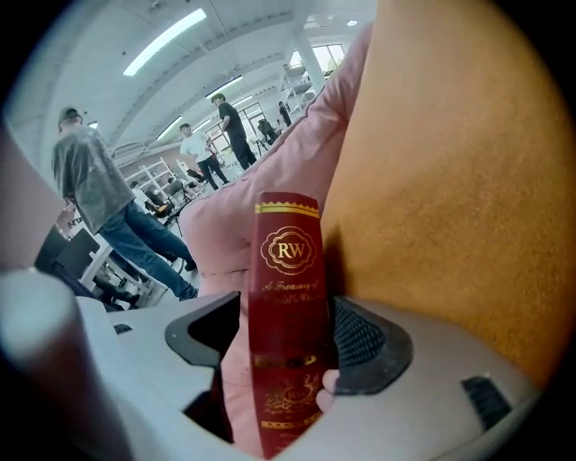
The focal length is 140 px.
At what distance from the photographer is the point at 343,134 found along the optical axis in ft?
0.549

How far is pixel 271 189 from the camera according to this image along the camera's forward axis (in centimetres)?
20.7

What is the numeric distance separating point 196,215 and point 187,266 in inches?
50.69

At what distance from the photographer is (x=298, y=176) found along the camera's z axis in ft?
0.637

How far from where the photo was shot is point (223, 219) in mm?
229

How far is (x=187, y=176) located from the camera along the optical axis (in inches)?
175.16

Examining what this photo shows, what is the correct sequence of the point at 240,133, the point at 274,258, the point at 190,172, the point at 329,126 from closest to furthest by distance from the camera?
the point at 274,258, the point at 329,126, the point at 240,133, the point at 190,172

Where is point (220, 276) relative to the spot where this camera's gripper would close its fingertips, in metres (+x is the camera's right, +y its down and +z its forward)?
(-0.137, 0.051, 0.163)

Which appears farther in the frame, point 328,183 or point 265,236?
point 328,183

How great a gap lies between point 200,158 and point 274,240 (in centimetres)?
328.8

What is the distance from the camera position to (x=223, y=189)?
0.240m

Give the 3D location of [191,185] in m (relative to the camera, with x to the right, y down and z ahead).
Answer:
(-3.336, -1.532, 4.032)

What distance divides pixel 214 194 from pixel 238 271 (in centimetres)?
16.2

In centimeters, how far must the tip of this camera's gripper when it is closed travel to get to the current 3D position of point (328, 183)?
15.6

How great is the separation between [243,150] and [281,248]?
239.5 cm

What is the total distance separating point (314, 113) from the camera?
0.604 ft

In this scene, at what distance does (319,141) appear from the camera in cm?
17.9

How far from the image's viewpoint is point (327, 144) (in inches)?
6.93

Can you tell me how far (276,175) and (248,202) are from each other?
63 mm

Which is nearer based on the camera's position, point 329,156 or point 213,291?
point 329,156

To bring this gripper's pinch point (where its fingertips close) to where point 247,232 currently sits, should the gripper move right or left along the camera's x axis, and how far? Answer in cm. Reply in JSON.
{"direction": "left", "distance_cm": 6.1}

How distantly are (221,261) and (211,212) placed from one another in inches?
4.10

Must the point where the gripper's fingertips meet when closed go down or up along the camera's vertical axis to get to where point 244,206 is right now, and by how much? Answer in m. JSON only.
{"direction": "up", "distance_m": 0.090}

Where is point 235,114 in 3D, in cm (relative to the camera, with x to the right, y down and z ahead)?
(-81.5, -179.5, 168.4)

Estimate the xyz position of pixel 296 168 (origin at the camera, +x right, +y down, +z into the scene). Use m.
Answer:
(0.014, -0.090, 0.194)

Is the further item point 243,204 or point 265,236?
point 243,204

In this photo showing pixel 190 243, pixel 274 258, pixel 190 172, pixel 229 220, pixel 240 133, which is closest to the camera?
pixel 274 258
